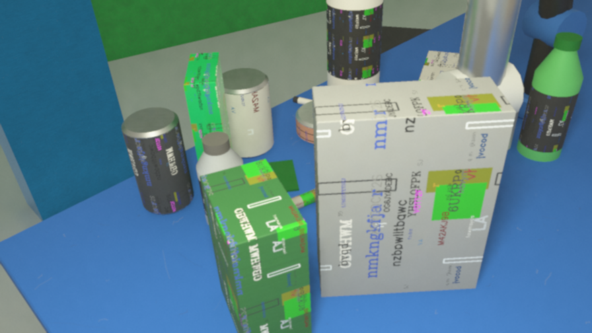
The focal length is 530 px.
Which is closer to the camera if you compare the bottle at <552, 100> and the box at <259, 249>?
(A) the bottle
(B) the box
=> (B) the box
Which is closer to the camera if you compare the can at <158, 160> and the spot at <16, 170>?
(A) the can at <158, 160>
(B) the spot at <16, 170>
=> (A) the can at <158, 160>
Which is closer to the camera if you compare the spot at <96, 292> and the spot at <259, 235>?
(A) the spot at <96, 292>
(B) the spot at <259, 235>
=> (B) the spot at <259, 235>
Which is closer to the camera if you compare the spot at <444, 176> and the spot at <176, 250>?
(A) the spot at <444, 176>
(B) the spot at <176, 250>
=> (A) the spot at <444, 176>
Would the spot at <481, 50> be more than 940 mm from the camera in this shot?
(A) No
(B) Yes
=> (A) No
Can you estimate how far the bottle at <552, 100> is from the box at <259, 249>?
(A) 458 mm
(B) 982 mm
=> (A) 458 mm
